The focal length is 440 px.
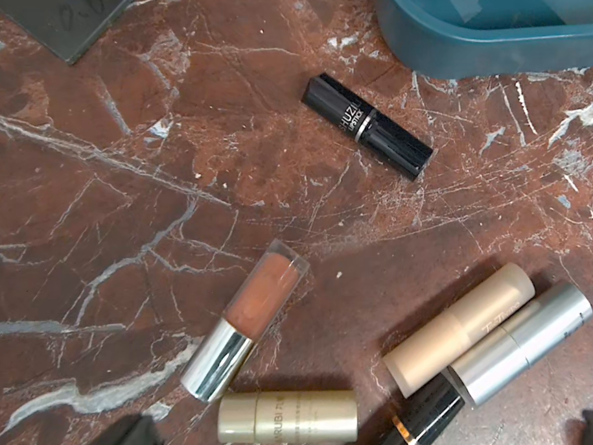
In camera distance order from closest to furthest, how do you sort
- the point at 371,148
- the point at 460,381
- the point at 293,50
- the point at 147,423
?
1. the point at 147,423
2. the point at 460,381
3. the point at 371,148
4. the point at 293,50

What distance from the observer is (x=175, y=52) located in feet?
0.851

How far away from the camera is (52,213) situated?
0.251 metres

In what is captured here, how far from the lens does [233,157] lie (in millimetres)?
248

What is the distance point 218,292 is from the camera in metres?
0.239

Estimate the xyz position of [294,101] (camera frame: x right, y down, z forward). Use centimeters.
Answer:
(0.0, -6.6, 25.0)

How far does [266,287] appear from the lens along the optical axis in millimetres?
218

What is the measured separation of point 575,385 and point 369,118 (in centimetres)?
17.2

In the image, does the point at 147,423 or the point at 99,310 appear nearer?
the point at 147,423

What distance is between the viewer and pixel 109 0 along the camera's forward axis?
0.263 meters

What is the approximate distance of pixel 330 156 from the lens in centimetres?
24.4

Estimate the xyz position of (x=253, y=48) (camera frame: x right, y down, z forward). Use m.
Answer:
(-0.024, -0.096, 0.256)

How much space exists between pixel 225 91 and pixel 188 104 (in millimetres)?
21

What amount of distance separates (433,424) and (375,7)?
207 millimetres

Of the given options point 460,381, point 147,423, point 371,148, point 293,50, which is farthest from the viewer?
point 293,50

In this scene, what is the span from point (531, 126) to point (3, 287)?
11.62 inches

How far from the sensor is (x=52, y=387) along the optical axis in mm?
239

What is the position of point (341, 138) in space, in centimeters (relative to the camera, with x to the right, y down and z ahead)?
(2.7, -4.5, 24.5)

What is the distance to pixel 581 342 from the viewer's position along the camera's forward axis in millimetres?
219

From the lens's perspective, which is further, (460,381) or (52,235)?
(52,235)

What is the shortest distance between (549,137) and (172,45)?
0.742 ft

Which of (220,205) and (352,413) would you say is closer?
(352,413)

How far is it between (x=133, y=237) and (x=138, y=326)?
4.3cm
